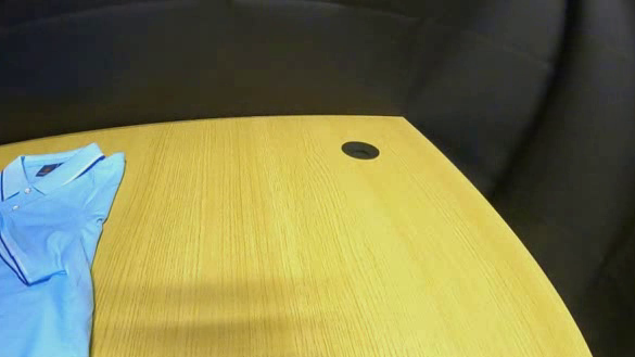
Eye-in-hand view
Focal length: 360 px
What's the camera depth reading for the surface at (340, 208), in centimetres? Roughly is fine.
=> ~38 centimeters.
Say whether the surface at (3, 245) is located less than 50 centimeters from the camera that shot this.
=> Yes.
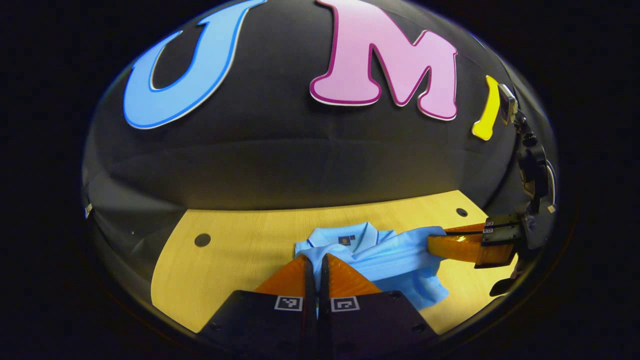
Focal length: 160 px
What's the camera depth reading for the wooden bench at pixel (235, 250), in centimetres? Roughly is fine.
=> ~32 centimeters.
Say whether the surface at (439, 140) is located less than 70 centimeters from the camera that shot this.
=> Yes.
